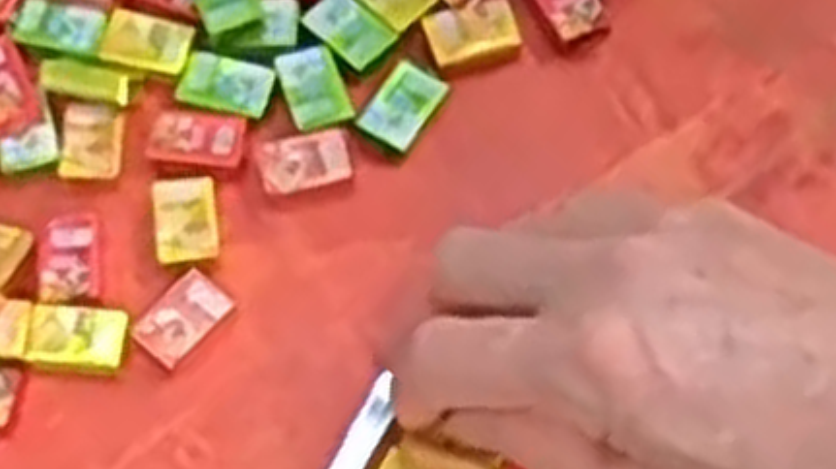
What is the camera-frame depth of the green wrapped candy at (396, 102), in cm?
43.0
